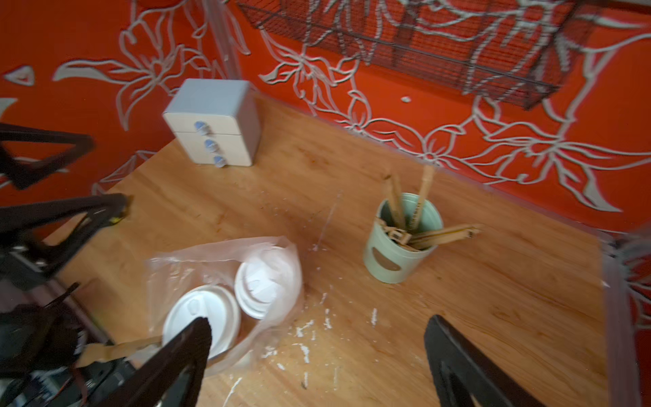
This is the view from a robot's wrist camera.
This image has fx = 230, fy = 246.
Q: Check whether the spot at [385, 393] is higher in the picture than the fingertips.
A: no
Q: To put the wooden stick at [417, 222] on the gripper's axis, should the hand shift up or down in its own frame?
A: down
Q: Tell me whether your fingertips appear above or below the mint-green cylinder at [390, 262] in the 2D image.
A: below
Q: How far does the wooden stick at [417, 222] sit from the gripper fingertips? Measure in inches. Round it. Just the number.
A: 15
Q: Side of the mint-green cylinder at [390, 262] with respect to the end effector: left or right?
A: right
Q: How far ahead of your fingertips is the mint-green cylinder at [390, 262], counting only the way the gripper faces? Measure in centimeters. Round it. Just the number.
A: 25
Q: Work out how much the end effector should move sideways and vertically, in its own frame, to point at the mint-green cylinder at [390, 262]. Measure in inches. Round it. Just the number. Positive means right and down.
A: 5, 7
